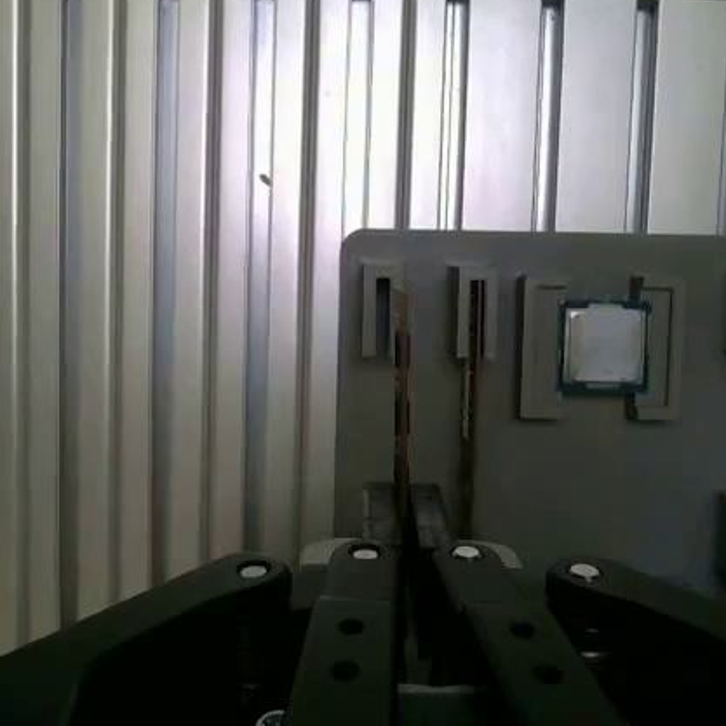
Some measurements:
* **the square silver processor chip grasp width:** 3.3 centimeters
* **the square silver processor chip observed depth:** 27.0 centimeters
